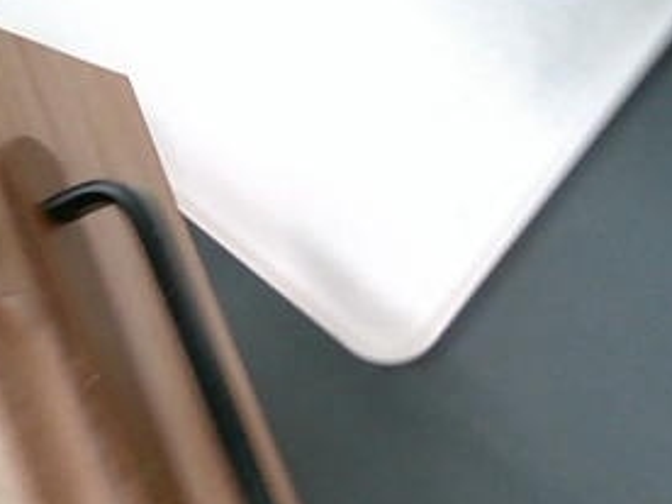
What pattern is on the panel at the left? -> brown wood grain
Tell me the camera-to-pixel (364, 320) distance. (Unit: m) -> ~0.521m.
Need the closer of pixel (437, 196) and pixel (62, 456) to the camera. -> Pixel (62, 456).
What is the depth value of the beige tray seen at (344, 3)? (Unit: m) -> ~0.518m.
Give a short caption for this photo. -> A brown wooden panel with a curved black handle sits beside a pale, round-cornered object.
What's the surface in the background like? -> plain dark grey
